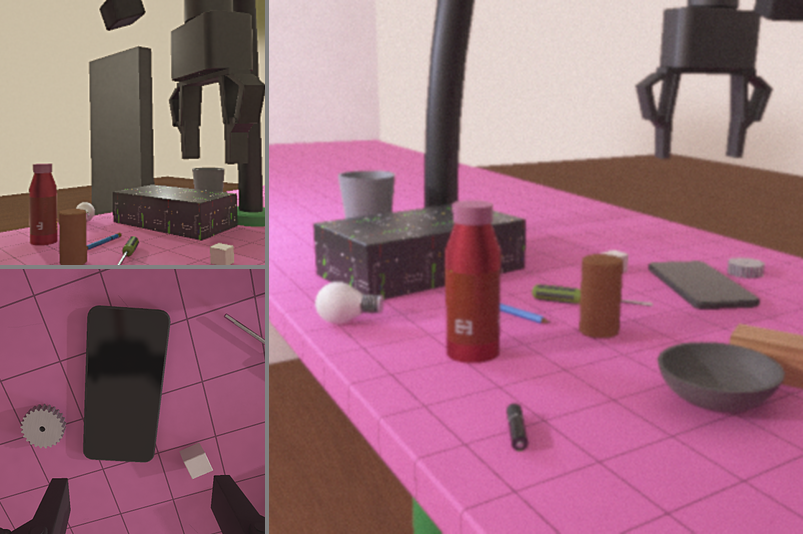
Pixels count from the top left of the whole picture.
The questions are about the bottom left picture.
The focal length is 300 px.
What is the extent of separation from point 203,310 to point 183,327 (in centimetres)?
2.2

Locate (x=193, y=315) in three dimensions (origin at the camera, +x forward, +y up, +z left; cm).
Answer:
(25.7, 7.4, -5.2)

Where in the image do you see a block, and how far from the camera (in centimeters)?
[196,460], 27.9 centimeters

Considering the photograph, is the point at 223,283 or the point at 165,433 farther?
the point at 165,433

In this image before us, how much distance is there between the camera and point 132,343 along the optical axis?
0.833 feet

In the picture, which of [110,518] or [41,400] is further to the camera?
[110,518]

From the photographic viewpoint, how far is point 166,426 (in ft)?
0.951

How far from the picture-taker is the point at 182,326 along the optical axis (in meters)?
0.259

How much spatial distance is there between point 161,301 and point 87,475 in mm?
182

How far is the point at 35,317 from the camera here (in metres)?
0.250

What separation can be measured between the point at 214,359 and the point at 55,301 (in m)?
0.147

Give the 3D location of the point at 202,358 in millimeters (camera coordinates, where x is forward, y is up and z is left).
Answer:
(270, 39, -62)

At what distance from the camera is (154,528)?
12.98 inches

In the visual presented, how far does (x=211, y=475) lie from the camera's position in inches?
12.23

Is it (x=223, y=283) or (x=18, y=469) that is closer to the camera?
(x=223, y=283)

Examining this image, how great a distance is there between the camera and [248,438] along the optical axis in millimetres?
299

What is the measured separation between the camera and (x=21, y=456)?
293 mm

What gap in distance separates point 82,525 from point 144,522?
6.8 centimetres

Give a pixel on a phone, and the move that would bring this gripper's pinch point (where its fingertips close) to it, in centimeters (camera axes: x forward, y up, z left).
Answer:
(123,382), offset (11.1, 6.4, 1.2)

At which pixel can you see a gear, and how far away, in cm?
(43, 425), 26.8 cm
